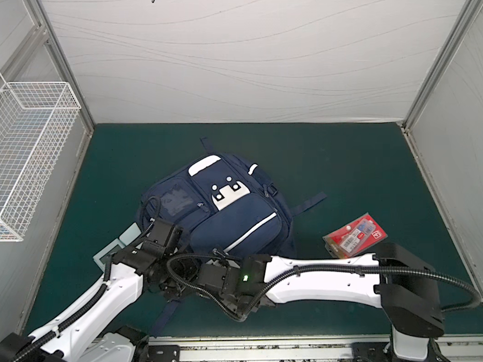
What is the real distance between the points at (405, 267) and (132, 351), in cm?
51.0
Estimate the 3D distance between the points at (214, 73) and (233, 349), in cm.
79.8
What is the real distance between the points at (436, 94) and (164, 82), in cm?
91.7
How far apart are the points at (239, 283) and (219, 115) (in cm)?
75.5
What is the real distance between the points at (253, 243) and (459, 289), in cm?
51.1
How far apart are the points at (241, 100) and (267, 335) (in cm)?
73.5
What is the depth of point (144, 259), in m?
0.603
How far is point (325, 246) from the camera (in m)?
0.935
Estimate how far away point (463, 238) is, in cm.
100.7
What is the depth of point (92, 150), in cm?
118.7
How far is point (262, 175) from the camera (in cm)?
104.6
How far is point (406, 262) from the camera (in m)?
0.475
